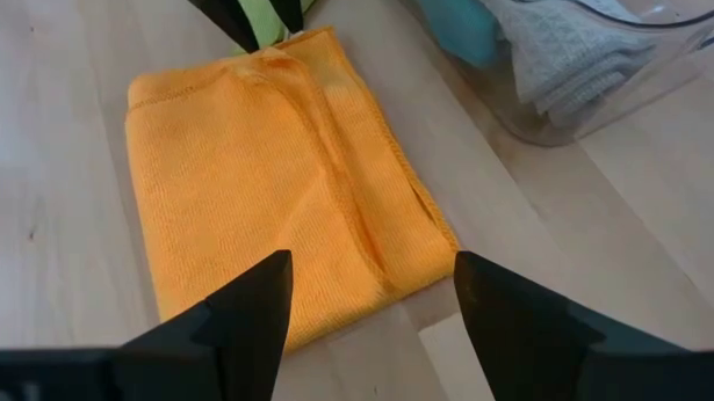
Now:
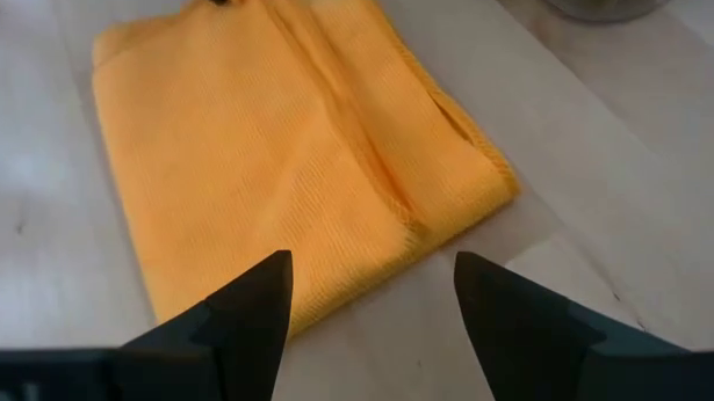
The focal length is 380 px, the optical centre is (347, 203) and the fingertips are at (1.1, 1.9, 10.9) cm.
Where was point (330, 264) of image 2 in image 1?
[317, 304]
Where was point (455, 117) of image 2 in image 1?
[425, 201]
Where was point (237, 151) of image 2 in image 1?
[248, 200]
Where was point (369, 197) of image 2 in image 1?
[353, 256]
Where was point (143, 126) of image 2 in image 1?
[168, 167]
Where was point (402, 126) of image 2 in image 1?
[383, 201]
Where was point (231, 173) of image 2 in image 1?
[241, 218]
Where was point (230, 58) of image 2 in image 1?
[250, 120]
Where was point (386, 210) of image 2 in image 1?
[365, 269]
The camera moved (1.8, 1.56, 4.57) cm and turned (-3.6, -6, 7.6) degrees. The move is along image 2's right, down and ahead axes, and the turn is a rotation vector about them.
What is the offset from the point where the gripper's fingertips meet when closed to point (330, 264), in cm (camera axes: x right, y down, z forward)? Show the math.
Same point in image 1: (317, 304)
Lens distortion: small
Without the rotation = (317, 304) rotated by (3.6, 6, -7.6) degrees = (369, 279)
Disparity in x = 369 - 330 = 39 px
Pixels from centre = 369 - 347 = 22 px
Depth = (focal length * move right - pixels from centre * move ahead) / disparity = (380 * 1.8 - 22 * 4.57) / 39 = (684 - 100.54) / 39 = 583.46 / 39 = 15.0 cm
Right of the camera = (x - centre x) * depth / focal length = (330 - 347) * 15.0 / 380 = -0.7 cm
Down from the camera = (y - centre y) * depth / focal length = (264 - 203) * 15.0 / 380 = 2.4 cm
From the fingertips = (right, down, depth) - fingertips = (-0.7, 2.4, 15.0) - (1.1, 1.9, 10.9) = (-1.8, 0.5, 4.1) cm
Would closing now pinch that exact spot? no
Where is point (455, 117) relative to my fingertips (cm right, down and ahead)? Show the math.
Same point in image 1: (425, 201)
Lens distortion: small
Without the rotation = (425, 201) rotated by (3.6, 6, -7.6) degrees = (465, 163)
Disparity in y = 163 - 117 = 46 px
Pixels from centre = 163 - 203 = -40 px
Depth = (focal length * move down - pixels from centre * move ahead) / disparity = (380 * 1.56 - (-40) * 4.57) / 46 = (592.8 - (-182.8)) / 46 = 775.6 / 46 = 16.9 cm
Right of the camera = (x - centre x) * depth / focal length = (455 - 347) * 16.9 / 380 = 4.8 cm
Down from the camera = (y - centre y) * depth / focal length = (117 - 203) * 16.9 / 380 = -3.8 cm
From the fingertips = (right, down, depth) - fingertips = (4.8, -3.8, 16.9) - (1.1, 1.9, 10.9) = (3.7, -5.7, 6.0) cm
Would closing now pinch that exact spot? no
